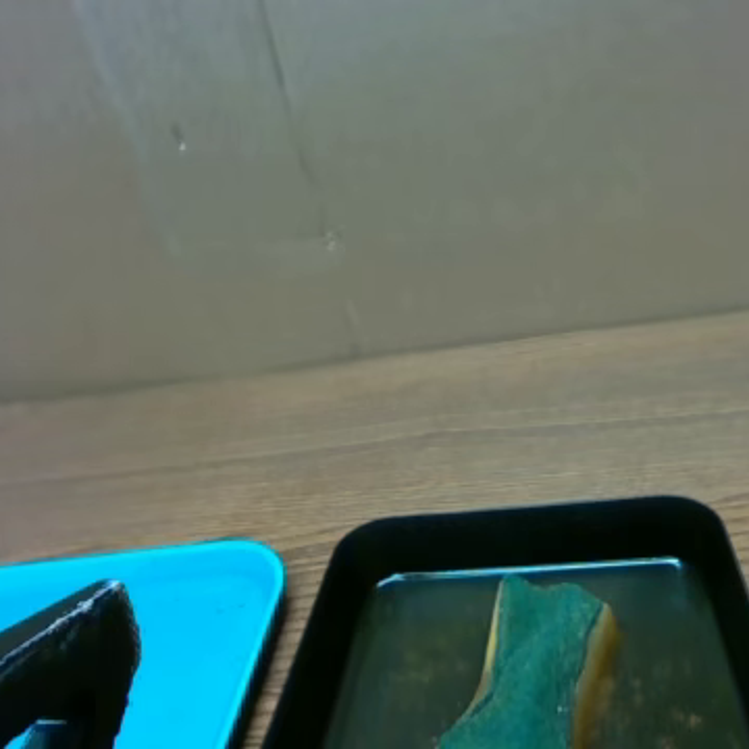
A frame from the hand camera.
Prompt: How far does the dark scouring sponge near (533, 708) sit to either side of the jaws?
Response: right: 1.1 inches

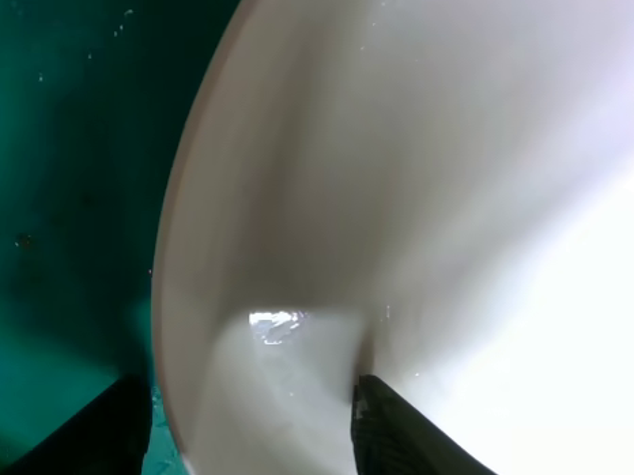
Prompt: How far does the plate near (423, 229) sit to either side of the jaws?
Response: right: 1.3 inches

